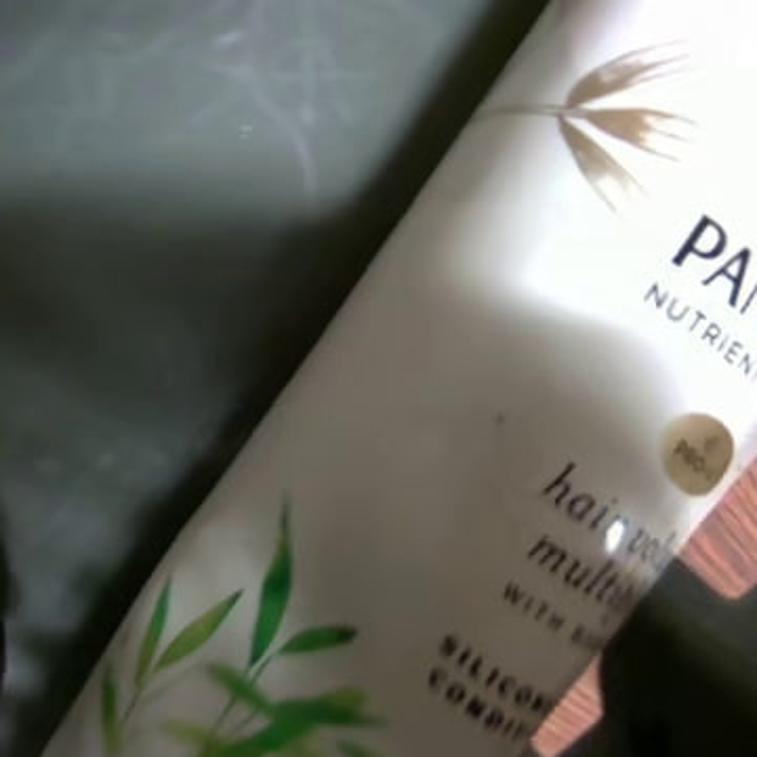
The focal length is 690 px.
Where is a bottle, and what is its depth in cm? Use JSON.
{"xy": [680, 211], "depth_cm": 6.7}
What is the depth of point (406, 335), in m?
0.074
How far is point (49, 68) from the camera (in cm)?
7.5
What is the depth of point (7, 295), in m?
0.085
